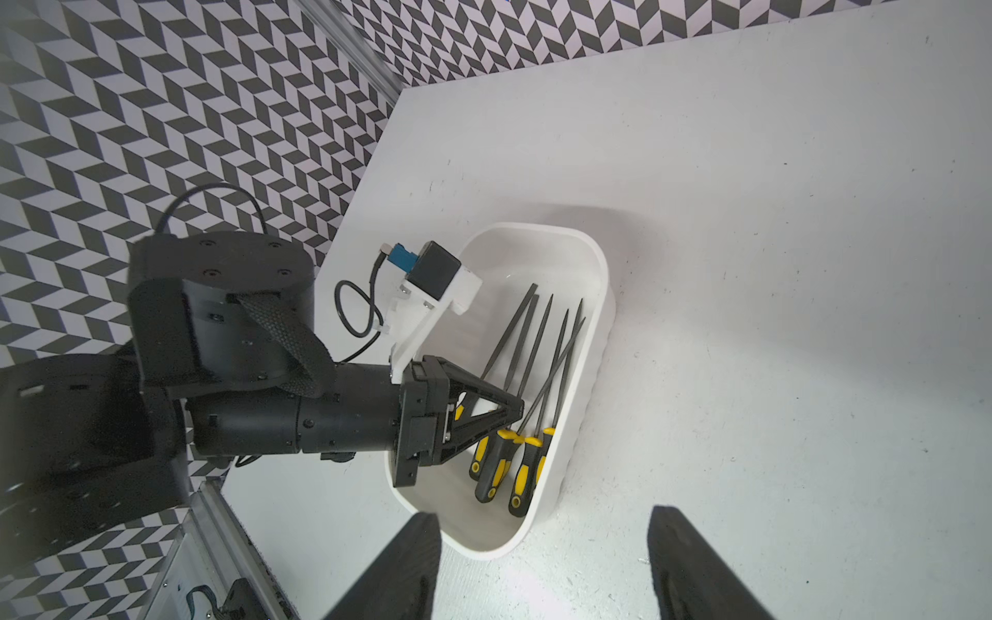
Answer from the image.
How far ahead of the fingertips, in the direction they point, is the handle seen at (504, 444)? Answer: 166 millimeters or so.
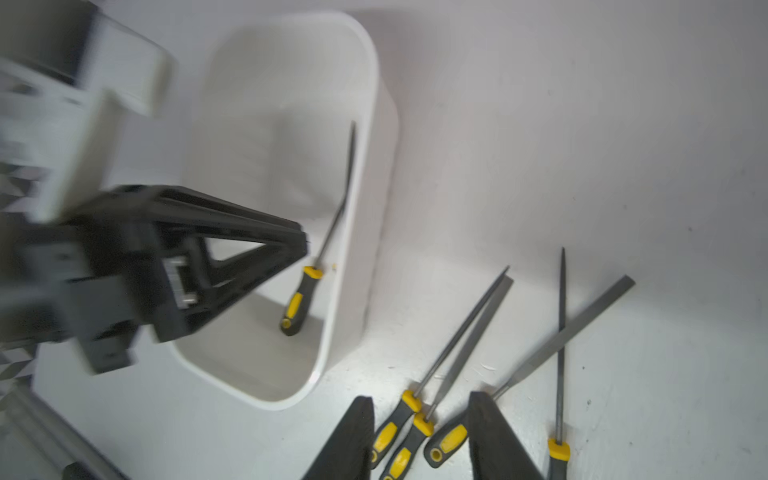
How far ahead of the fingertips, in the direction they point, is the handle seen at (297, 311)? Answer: 122 millimeters or so.
